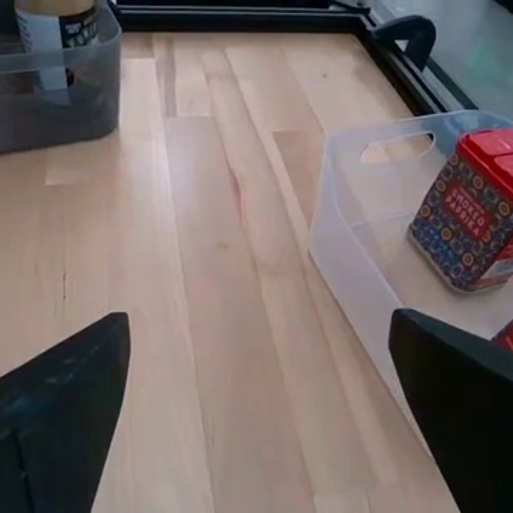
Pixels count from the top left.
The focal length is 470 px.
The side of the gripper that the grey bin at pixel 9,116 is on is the left.
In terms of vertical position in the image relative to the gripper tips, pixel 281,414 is further down.
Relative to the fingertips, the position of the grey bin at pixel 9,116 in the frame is higher.
